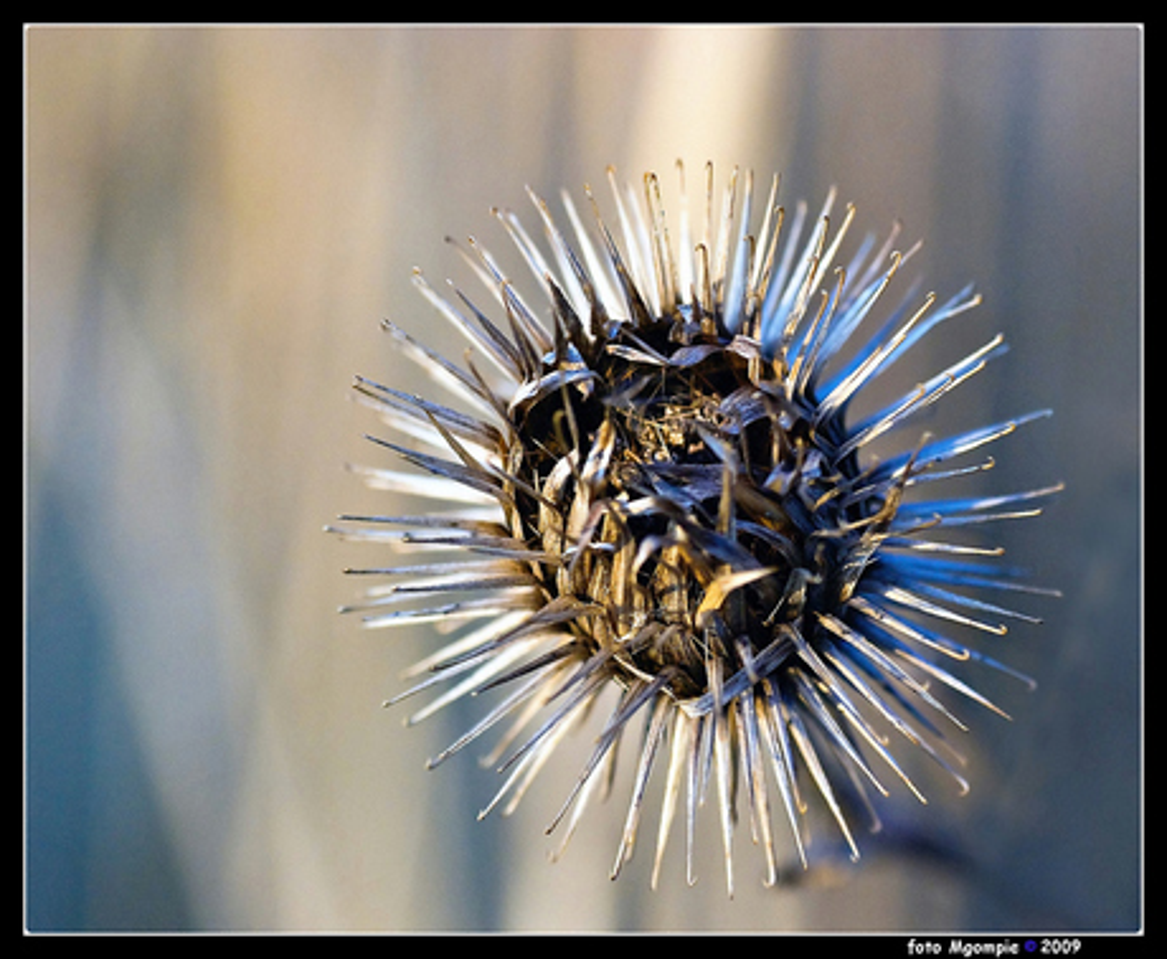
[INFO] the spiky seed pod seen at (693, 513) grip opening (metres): 0.030
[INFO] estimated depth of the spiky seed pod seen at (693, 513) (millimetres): 51
